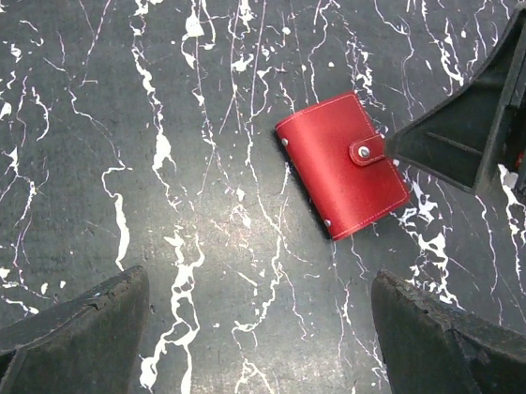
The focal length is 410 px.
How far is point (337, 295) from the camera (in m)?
0.33
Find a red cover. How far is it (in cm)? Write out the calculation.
Pixel: (332, 141)
Opposite edges: (313, 105), (374, 221)
Size in pixels = √((374 − 313)² + (221 − 105)²) = 131 px
Physical size ≈ 10.4 cm
Distance from the camera = focal length × physical size ÷ size in pixels = 410 × 10.4 ÷ 131 = 32.5 cm
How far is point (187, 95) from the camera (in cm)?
32.0
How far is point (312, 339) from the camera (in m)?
0.32
